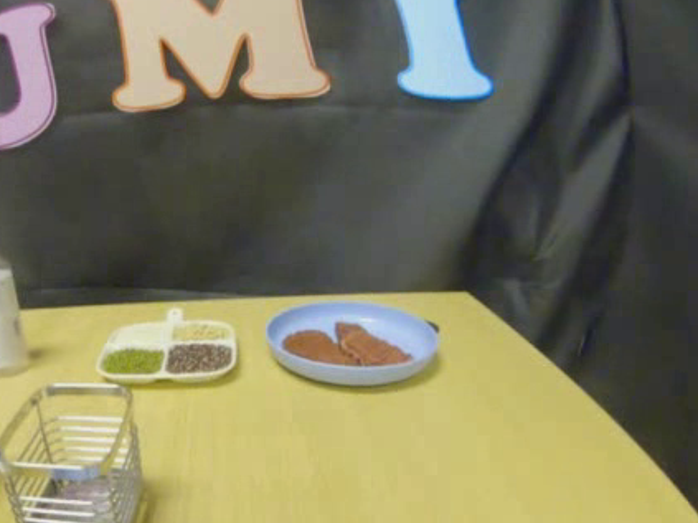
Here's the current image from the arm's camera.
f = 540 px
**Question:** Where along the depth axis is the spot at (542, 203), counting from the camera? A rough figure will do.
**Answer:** About 90cm

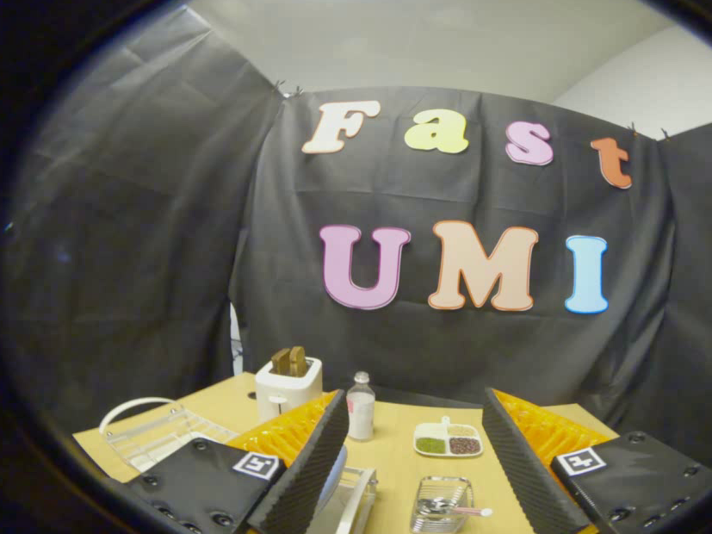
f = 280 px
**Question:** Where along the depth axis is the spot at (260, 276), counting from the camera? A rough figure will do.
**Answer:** About 102cm

